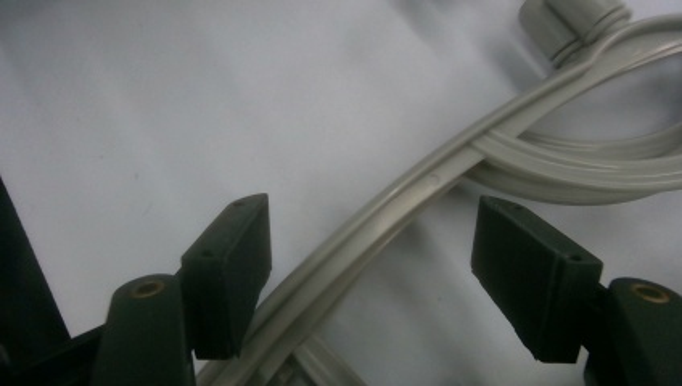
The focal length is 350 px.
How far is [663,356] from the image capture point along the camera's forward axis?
0.162 ft

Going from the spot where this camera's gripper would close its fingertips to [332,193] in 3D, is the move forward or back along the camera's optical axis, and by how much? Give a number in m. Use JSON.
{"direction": "forward", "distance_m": 0.027}

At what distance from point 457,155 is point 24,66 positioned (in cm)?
19.6

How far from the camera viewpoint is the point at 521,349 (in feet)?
0.40

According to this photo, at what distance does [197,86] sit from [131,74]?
3.2 centimetres

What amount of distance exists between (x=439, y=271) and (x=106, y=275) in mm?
128

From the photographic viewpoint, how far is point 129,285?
0.208 feet

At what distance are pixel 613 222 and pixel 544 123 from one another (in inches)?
1.83

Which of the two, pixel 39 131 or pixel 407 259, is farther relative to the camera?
pixel 39 131

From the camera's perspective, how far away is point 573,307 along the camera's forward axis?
0.07 m

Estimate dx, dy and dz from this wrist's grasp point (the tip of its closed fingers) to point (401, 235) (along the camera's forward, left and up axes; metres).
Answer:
(0.022, -0.014, -0.010)

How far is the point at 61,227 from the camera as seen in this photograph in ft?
0.46

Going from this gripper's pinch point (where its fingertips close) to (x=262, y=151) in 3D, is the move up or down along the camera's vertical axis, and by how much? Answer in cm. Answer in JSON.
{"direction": "up", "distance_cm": 2.4}

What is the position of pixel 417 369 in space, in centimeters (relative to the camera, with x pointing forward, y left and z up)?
(12.2, -2.7, -6.2)

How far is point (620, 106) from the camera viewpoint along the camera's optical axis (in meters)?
0.14

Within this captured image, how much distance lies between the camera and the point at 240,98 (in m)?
0.15

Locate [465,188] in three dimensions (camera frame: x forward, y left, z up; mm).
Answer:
(138, -49, 2)

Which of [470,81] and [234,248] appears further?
[470,81]

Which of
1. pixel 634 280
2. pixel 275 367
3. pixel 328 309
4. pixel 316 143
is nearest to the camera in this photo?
pixel 634 280

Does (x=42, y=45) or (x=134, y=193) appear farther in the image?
(x=42, y=45)

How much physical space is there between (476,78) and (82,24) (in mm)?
186

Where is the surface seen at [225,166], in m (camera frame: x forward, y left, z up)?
(0.145, 0.047, 0.011)

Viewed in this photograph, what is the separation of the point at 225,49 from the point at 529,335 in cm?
15.9

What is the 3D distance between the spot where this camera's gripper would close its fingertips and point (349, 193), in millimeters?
28

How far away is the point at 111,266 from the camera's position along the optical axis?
13.6 centimetres

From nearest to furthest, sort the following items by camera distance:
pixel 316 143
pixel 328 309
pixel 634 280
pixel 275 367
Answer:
pixel 634 280 → pixel 275 367 → pixel 328 309 → pixel 316 143

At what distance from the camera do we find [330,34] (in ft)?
0.52
